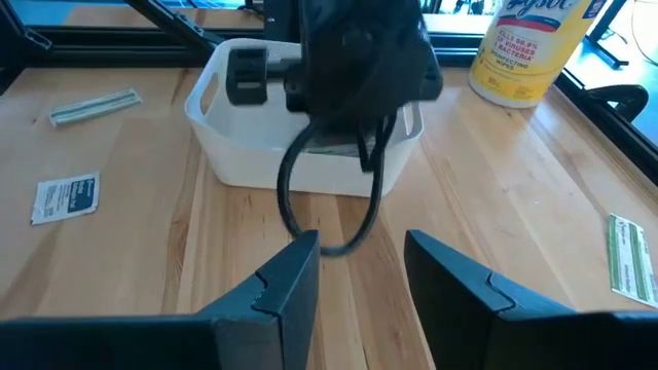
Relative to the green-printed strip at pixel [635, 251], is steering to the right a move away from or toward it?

toward

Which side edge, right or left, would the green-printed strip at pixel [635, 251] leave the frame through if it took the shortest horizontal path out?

right

